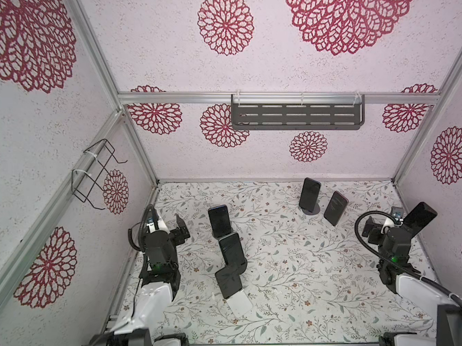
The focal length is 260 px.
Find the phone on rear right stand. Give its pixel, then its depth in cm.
(338, 202), 98.5 cm
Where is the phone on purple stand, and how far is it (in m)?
(219, 223), 0.946 m
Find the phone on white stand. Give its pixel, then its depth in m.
(230, 281), 0.949 m
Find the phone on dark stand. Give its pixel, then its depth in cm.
(233, 242), 83.4 cm
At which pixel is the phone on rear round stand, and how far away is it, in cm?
(310, 190), 103.1 cm
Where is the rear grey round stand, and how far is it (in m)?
(316, 209), 1.149 m
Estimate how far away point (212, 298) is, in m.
0.88
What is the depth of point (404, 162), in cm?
118.8
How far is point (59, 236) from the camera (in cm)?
70.4
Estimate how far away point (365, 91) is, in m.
0.95
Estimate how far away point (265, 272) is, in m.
0.94
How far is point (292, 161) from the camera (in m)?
1.21
